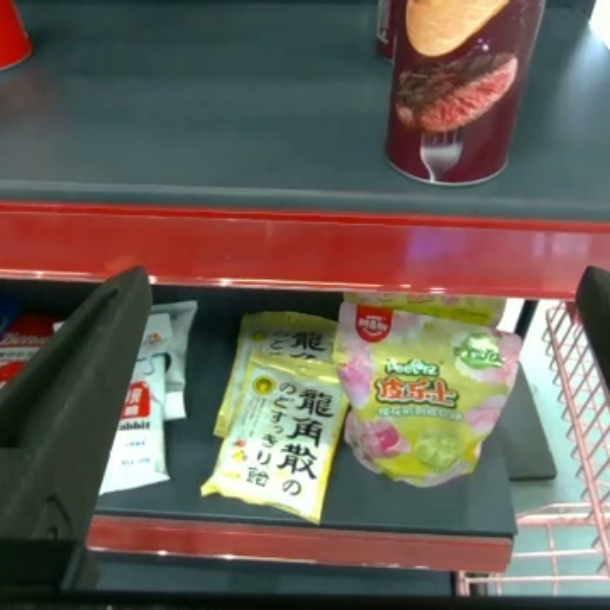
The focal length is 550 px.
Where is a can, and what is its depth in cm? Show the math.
Pixel: (465, 41)
Edges: (391, 83), (521, 95)
Size in the image = √((521 − 391)² + (95 − 83)²) = 131 px
True size ≈ 5.9 cm
Depth = focal length × true size / size in the image = 550 × 5.9 / 131 = 24.8 cm
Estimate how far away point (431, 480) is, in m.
0.59
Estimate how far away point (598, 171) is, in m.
0.29
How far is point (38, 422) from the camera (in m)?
0.08
